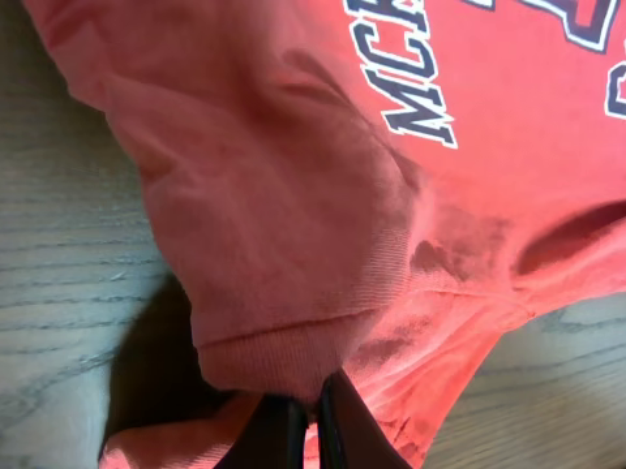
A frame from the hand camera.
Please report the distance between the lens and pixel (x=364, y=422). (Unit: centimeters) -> 6.5 cm.
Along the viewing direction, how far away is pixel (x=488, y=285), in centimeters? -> 20.3 cm.
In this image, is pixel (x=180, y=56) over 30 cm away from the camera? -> No.
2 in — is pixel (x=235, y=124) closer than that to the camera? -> No.
